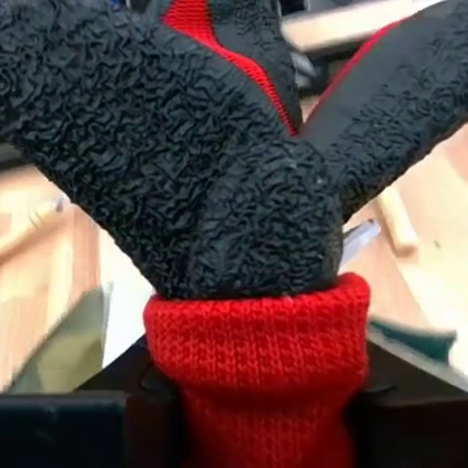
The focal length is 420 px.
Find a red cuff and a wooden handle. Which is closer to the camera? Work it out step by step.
Red cuff: pixel (261, 356), depth ≈ 5.8 cm
Wooden handle: pixel (1, 248), depth ≈ 39.5 cm
Compare the depths: 5.8 < 39.5
Closer to the camera: red cuff
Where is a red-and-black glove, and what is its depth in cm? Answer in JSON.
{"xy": [139, 102], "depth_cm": 6.0}
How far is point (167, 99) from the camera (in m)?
0.060
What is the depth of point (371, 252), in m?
0.336
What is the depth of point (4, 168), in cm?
48.6
